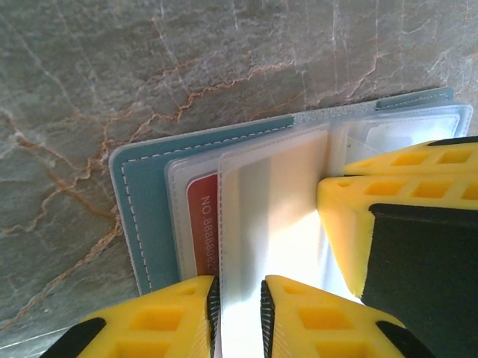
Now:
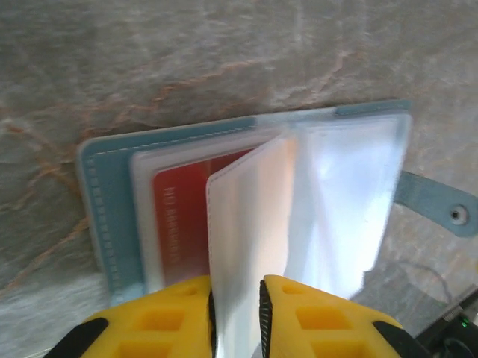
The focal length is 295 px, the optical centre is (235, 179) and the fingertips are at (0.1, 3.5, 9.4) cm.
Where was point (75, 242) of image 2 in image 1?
[92, 264]
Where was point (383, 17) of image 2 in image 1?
[421, 14]
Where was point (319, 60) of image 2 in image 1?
[352, 63]
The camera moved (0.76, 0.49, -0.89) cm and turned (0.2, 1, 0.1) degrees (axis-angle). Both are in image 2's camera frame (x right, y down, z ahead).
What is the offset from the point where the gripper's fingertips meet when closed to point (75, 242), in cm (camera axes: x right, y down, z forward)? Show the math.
In image 1: (92, 264)
Lens distortion: small
With the camera's turn undone = (92, 264) rotated by (-0.2, -1, -0.1) degrees = (86, 266)
Shift in y = 266 - 242 = 24 px
Pixels from centre = 266 - 179 = 87 px
Depth = (focal length * move down - pixels from centre * move ahead) / shift = (295 * 0.49 - 87 * (-0.89)) / 24 = (144.55 - (-77.43)) / 24 = 221.98 / 24 = 9.2 cm
Right of the camera = (x - centre x) * depth / focal length = (75 - 235) * 9.2 / 295 = -5.0 cm
Down from the camera = (y - centre y) * depth / focal length = (242 - 179) * 9.2 / 295 = 2.0 cm
From the fingertips = (right, down, depth) - fingertips = (-5.0, 2.0, 9.2) - (0.1, 3.5, 9.4) = (-5.1, -1.5, -0.2) cm
Between the fingers? no
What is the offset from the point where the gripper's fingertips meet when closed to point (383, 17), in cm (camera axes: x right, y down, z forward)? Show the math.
In image 1: (421, 14)
Lens distortion: small
With the camera's turn undone = (421, 14) rotated by (-0.2, -1, -0.1) degrees = (413, 17)
Shift in x = 413 - 383 = 30 px
Pixels from centre = 413 - 235 = 178 px
Depth = (focal length * move right - pixels from centre * move ahead) / shift = (295 * 0.76 - 178 * (-0.89)) / 30 = (224.2 - (-158.42)) / 30 = 382.62 / 30 = 12.8 cm
Right of the camera ≈ 6.6 cm
Down from the camera ≈ -7.2 cm
From the fingertips = (right, down, depth) - fingertips = (6.6, -7.2, 12.8) - (0.1, 3.5, 9.4) = (6.5, -10.7, 3.4) cm
Between the fingers? no
